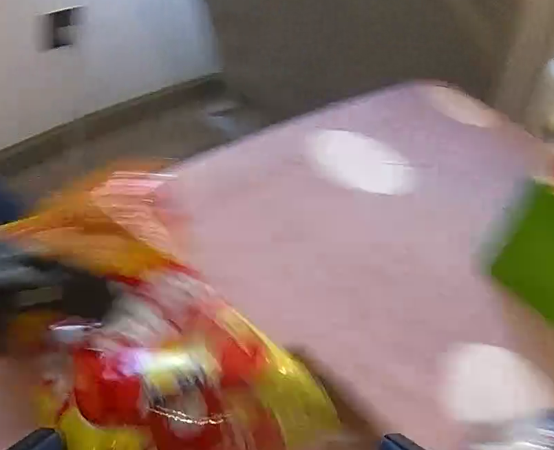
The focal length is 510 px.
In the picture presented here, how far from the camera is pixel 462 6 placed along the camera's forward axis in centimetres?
52.1

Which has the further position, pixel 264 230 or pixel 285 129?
pixel 285 129

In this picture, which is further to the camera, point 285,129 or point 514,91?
point 514,91

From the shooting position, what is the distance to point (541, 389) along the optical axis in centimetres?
23.3

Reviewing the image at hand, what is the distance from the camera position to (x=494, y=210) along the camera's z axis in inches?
14.01

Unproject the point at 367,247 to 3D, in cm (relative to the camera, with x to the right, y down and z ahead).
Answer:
(5.1, 1.2, 28.7)

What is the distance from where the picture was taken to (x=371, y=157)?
1.201 ft

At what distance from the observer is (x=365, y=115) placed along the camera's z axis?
0.42 meters

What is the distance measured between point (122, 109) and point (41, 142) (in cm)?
24.6

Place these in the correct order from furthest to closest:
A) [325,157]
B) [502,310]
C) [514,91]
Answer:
1. [514,91]
2. [325,157]
3. [502,310]

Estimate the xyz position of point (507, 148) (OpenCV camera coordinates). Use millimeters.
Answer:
(220, -80, 453)

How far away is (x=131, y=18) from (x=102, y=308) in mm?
1140

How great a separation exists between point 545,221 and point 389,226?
0.311ft

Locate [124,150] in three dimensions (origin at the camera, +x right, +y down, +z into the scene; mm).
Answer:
(-374, -195, 1235)

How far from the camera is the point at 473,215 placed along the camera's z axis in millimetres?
341

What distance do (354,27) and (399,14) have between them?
8.3 cm

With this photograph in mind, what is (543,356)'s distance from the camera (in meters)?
0.25

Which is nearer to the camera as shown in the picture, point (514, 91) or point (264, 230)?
point (264, 230)

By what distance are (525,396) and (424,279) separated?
86 mm

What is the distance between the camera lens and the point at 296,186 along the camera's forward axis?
316mm

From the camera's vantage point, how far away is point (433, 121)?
448mm

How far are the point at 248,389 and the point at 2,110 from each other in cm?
103.4

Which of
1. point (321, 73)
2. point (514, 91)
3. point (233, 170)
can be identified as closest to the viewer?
point (233, 170)
